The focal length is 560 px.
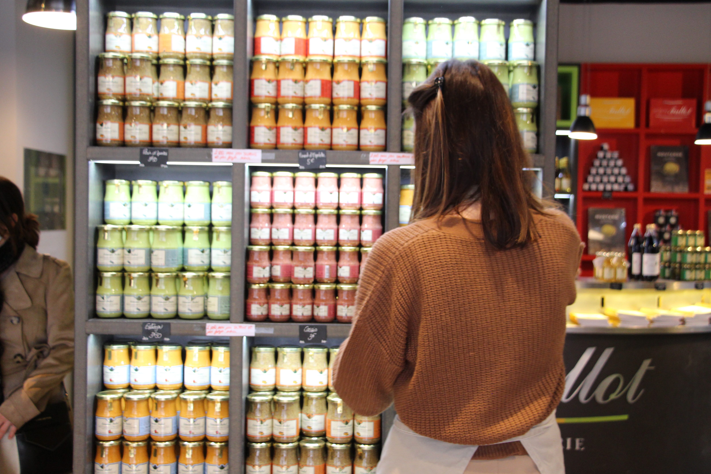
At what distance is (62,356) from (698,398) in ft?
10.4

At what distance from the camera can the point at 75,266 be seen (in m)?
2.27

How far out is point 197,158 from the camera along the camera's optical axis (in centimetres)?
224

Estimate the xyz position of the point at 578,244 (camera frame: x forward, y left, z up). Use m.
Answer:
(1.09, -0.43, -0.01)

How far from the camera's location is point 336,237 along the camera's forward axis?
2317mm

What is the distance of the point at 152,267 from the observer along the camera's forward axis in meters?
2.28

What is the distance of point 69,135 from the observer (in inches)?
177

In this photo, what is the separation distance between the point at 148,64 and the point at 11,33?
6.49 ft

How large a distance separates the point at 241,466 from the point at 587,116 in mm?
4110

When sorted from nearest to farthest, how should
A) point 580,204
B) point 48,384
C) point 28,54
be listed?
1. point 48,384
2. point 28,54
3. point 580,204

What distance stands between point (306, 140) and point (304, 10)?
696 mm

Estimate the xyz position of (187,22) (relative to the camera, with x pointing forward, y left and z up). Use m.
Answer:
(2.63, 0.78, 1.00)

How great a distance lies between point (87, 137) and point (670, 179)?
548cm

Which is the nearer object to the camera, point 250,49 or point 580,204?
point 250,49

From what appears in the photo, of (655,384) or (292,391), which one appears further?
(655,384)

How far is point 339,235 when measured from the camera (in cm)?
232

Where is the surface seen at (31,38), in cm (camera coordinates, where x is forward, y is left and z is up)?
(384, 219, 134)

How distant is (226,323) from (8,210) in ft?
3.13

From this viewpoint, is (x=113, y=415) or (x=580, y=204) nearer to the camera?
(x=113, y=415)

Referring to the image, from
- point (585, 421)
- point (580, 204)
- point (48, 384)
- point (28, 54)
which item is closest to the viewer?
point (48, 384)

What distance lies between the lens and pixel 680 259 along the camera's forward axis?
3.59 m

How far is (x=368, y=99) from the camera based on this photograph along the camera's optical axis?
2272 millimetres

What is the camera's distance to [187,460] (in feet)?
7.44
